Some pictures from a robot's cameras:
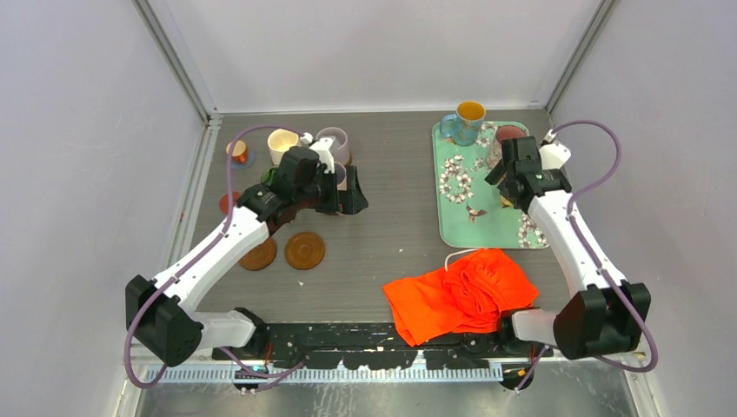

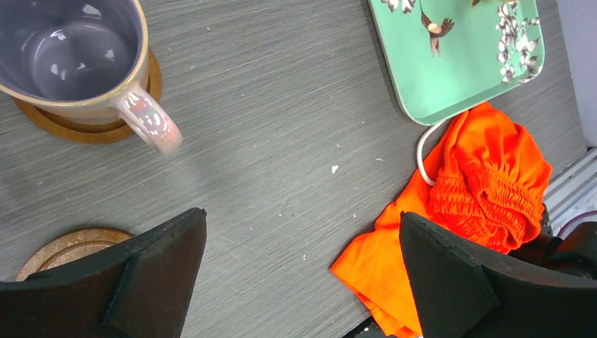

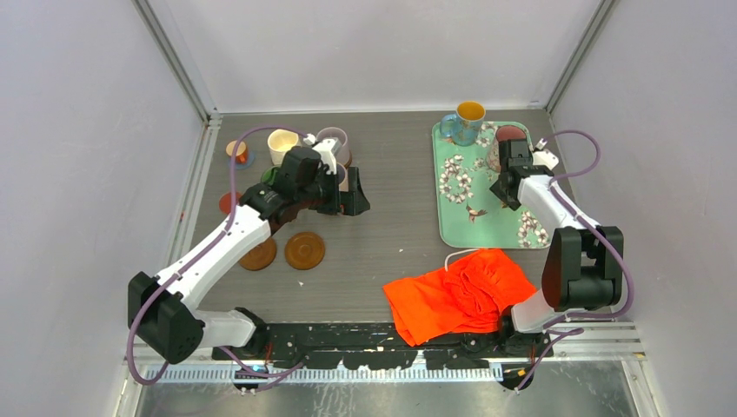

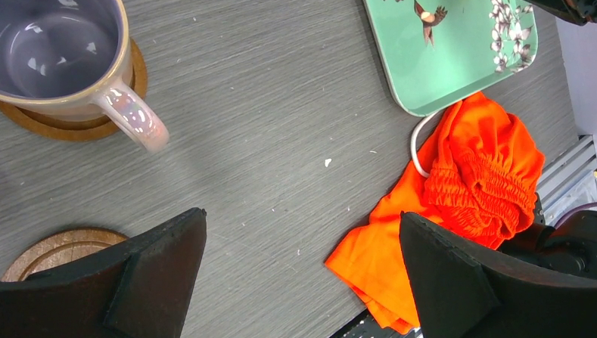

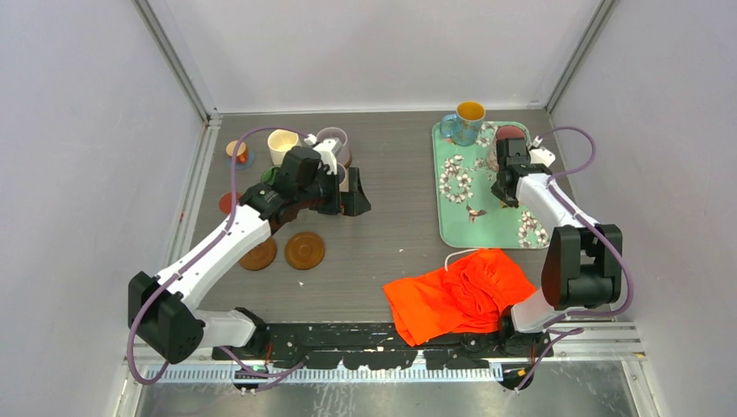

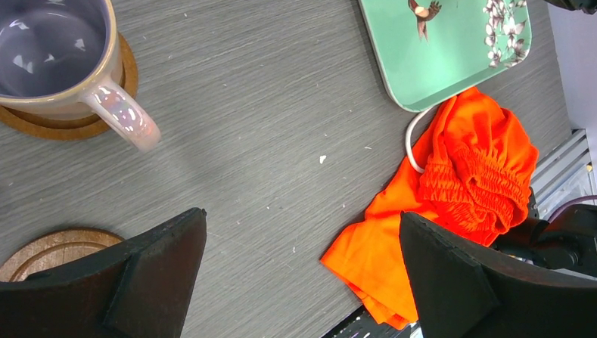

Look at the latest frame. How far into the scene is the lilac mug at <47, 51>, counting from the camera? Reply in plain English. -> 261mm or so.
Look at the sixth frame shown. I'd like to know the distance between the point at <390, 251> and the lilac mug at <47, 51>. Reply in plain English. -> They're about 387mm apart.
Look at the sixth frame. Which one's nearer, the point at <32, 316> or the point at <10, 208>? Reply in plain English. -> It looks like the point at <32, 316> is nearer.
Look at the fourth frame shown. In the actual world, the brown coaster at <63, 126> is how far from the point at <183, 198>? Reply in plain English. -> It comes to 111mm.
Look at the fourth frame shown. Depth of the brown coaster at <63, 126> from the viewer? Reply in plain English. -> About 261mm from the camera.
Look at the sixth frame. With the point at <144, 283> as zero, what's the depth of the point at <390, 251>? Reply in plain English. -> I'd say 299mm.
